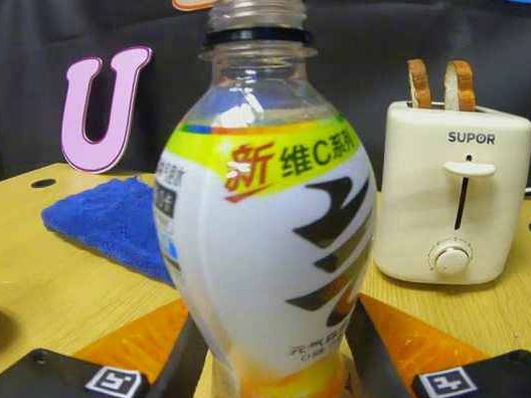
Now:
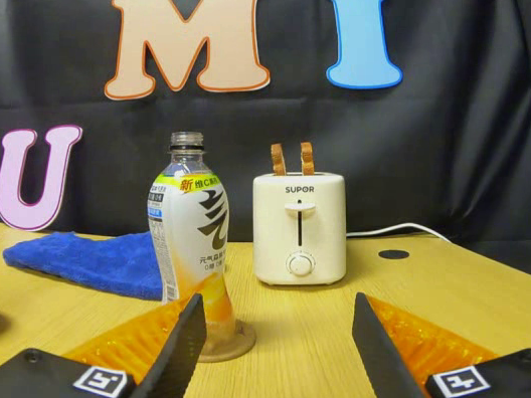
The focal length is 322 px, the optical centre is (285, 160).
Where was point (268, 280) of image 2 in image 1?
[393, 274]
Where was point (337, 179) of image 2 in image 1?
[523, 125]
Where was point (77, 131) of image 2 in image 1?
[146, 52]
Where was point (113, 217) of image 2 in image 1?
hidden
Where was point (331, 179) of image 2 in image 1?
[515, 124]
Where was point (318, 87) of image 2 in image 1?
out of view
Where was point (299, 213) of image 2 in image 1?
[466, 179]
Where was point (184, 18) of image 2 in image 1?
out of view
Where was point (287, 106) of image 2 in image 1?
[419, 13]
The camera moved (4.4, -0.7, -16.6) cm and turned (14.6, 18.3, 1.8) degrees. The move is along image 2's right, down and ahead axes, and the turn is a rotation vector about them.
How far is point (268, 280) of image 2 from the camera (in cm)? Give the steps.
In image 1: (393, 274)
Lens distortion: too large to triangulate
Depth by eye ≈ 40.6 cm
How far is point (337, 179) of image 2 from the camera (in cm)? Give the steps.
In image 1: (523, 125)
Lens distortion: too large to triangulate
Depth by eye ≈ 40.3 cm
